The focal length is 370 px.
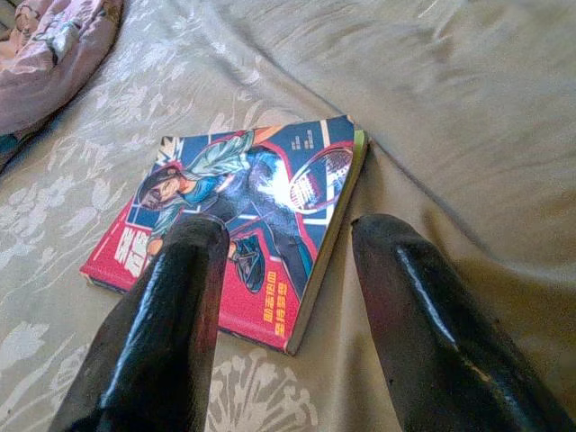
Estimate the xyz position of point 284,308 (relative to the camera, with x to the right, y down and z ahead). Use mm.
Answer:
(0, 49, 186)

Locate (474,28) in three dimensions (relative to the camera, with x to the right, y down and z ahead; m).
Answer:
(0.143, -0.139, 0.267)

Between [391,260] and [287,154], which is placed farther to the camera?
[287,154]

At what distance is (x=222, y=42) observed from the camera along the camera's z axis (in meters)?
0.47

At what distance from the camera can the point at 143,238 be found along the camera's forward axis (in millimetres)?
281

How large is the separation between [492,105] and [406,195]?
0.08 m

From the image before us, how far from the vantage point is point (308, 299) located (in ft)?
0.61

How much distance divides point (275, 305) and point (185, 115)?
10.82 inches

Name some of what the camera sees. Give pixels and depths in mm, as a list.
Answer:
- book [239,234]: 230 mm

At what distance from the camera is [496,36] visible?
25.0 centimetres

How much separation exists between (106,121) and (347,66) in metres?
0.35

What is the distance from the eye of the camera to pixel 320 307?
0.615 feet

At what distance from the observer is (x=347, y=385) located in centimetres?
16.6

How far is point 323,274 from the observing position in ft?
0.64

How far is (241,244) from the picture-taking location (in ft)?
0.74

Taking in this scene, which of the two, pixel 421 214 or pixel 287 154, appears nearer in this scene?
pixel 421 214

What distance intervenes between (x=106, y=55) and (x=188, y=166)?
48.5 cm

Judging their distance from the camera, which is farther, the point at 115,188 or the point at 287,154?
the point at 115,188
